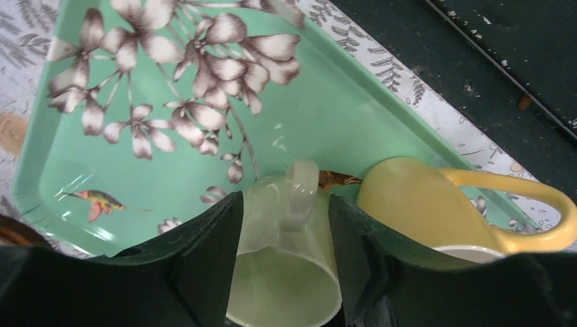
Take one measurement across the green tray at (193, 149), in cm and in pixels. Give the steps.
Real size: about 29.7 cm
Edge pixels: (30, 127), (429, 127)
Apparent size = 429 - 30 = 399 px
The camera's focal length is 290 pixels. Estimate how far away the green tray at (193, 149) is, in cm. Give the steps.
Distance = focal length * real size / apparent size = 290 * 29.7 / 399 = 21.6 cm
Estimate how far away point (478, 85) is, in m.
0.214
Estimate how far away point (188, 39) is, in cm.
19.3
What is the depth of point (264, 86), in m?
0.205
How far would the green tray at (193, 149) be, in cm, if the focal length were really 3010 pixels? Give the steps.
Distance = focal length * real size / apparent size = 3010 * 29.7 / 399 = 224.1 cm
